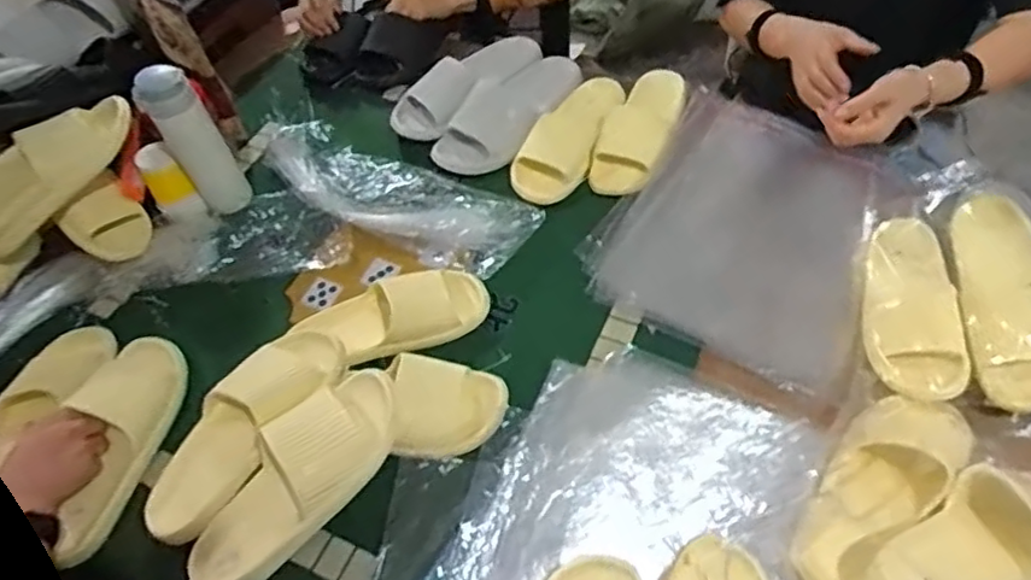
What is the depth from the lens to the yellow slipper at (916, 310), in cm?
83.1
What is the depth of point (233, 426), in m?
0.748
